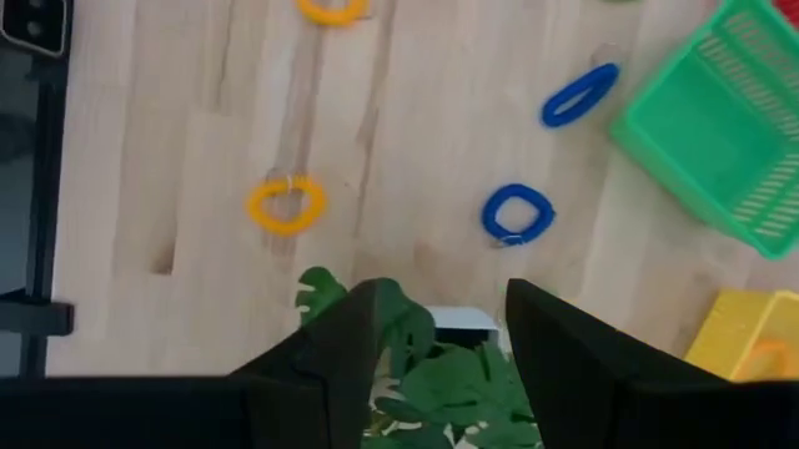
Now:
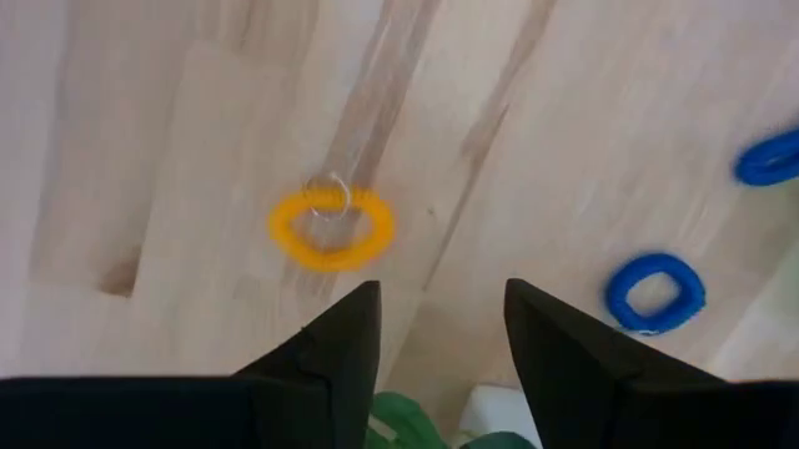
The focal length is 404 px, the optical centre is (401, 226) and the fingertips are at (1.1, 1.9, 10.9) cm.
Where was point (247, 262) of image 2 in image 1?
[239, 237]
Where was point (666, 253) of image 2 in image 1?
[514, 183]
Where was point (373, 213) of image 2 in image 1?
[310, 191]
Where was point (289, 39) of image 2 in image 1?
[242, 97]
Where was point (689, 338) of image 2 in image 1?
[559, 247]
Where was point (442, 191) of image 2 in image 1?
[350, 170]
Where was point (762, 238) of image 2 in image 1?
[582, 162]
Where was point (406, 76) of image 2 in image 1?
[313, 104]
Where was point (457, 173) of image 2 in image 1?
[357, 156]
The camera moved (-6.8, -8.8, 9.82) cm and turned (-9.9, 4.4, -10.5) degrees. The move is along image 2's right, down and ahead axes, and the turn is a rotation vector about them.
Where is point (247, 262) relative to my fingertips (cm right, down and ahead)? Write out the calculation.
Match in image 1: (239, 237)
Lens distortion: small
Corrected for the turn = (239, 237) rotated by (9.9, -4.4, 10.5) degrees = (206, 132)
Shift in y = 132 − 262 = -130 px
Pixels from centre = 132 − 226 = -94 px
Depth = (focal length × move down − pixels from centre × move ahead) / shift = (404 × (-8.8) − (-94) × 9.82) / (-130) = (-3555.2 − (-923.08)) / (-130) = -2632.12 / (-130) = 20.2 cm
Right of the camera = (x − centre x) × depth / focal length = (247 − 401) × 20.2 / 404 = -7.7 cm
Down from the camera = (y − centre y) × depth / focal length = (262 − 226) × 20.2 / 404 = 1.8 cm
From the fingertips = (right, down, depth) − fingertips = (-7.7, 1.8, 20.2) − (1.1, 1.9, 10.9) = (-8.8, -0.1, 9.3) cm
Between the fingers? no
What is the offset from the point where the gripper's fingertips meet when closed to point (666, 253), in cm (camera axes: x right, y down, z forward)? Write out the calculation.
Match in image 1: (514, 183)
Lens distortion: small
Corrected for the turn = (514, 183) rotated by (9.9, -4.4, 10.5) degrees = (496, 131)
Shift in x = 496 − 666 = -170 px
Pixels from centre = 496 − 401 = 95 px
Depth = (focal length × move right − pixels from centre × move ahead) / shift = (404 × (-6.8) − 95 × 9.82) / (-170) = (-2747.2 − 932.9) / (-170) = -3680.1 / (-170) = 21.6 cm
Right of the camera = (x − centre x) × depth / focal length = (666 − 401) × 21.6 / 404 = 14.2 cm
Down from the camera = (y − centre y) × depth / focal length = (253 − 226) × 21.6 / 404 = 1.4 cm
From the fingertips = (right, down, depth) − fingertips = (14.2, 1.4, 21.6) − (1.1, 1.9, 10.9) = (13.1, -0.5, 10.7) cm
Between the fingers? no
